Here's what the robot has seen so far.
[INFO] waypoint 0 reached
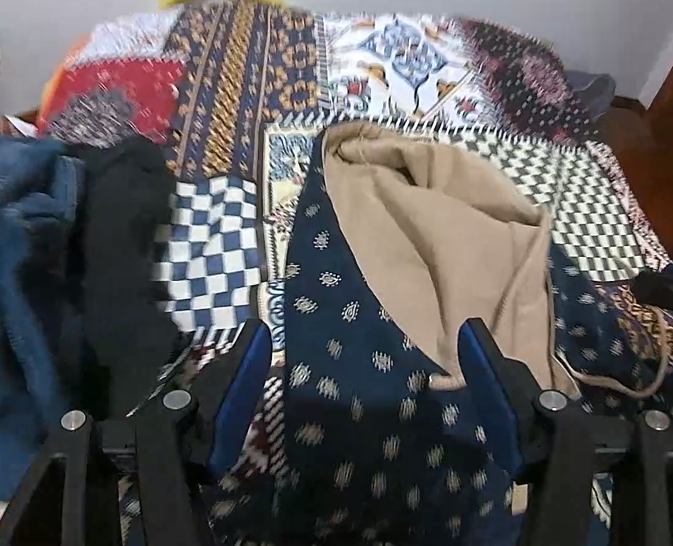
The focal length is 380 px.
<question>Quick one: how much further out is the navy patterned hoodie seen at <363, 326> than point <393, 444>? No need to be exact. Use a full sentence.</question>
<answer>The camera's distance to the navy patterned hoodie seen at <363, 326> is greater than its distance to point <393, 444> by 3 cm.</answer>
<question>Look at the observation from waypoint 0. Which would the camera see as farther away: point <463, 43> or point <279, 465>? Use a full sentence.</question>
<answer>Ranking point <463, 43> and point <279, 465> by depth, the farther comes out as point <463, 43>.</answer>
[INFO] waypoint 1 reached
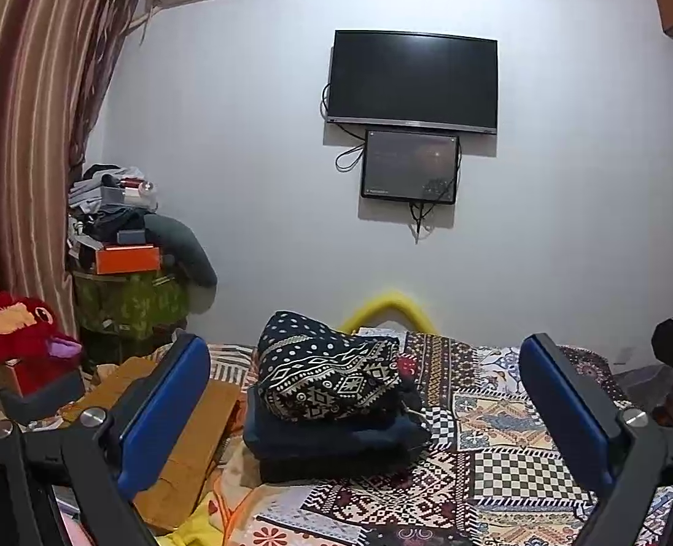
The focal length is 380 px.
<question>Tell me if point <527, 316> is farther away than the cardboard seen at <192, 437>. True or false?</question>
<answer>true</answer>
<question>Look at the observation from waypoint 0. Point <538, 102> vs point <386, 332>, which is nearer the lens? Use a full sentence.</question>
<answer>Depth-wise, of point <538, 102> and point <386, 332>, the nearer is point <386, 332>.</answer>
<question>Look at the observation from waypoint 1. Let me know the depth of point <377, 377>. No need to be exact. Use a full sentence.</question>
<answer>Point <377, 377> has a depth from the camera of 51 cm.</answer>
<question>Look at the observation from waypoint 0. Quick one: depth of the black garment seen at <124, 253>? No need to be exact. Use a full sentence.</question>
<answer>From where the picture was taken, the black garment seen at <124, 253> is about 20 cm away.</answer>
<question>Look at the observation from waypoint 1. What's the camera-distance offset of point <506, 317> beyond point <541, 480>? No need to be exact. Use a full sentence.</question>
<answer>With point <541, 480> set to zero depth, point <506, 317> sits at 112 cm.</answer>
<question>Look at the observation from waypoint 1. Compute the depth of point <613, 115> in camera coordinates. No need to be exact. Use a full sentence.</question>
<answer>Looking through the camera, point <613, 115> is about 131 cm away.</answer>
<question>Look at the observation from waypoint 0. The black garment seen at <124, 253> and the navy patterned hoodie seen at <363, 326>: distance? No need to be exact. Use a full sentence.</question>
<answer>The distance from the black garment seen at <124, 253> to the navy patterned hoodie seen at <363, 326> is 15 cm.</answer>
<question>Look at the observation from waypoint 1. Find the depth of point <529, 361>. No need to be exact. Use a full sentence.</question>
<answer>The camera sees point <529, 361> at a depth of 11 cm.</answer>
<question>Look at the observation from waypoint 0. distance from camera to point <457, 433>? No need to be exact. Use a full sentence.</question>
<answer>Seen from the camera, point <457, 433> lies at a depth of 19 cm.</answer>
